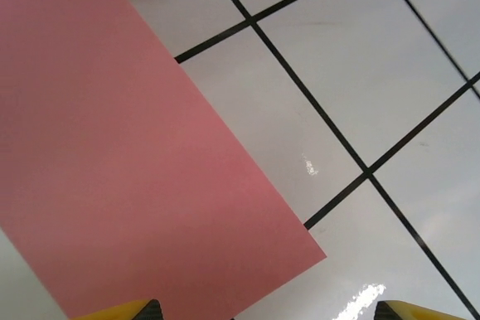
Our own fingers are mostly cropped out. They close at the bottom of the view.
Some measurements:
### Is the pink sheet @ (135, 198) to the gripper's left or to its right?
Left

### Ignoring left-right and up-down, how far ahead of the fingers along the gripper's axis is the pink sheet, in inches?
2.1 inches

